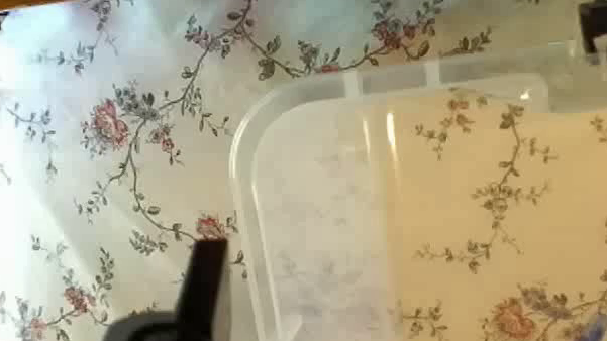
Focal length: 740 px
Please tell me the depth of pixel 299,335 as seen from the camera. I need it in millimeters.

About 572 mm.

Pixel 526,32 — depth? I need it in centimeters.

The depth is 50.9 cm.

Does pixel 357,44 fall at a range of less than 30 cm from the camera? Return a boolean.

False

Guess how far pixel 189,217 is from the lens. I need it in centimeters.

57.4 cm from the camera.

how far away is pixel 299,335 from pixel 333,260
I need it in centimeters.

Somewhere around 6.7 cm.

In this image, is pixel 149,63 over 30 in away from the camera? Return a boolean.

False

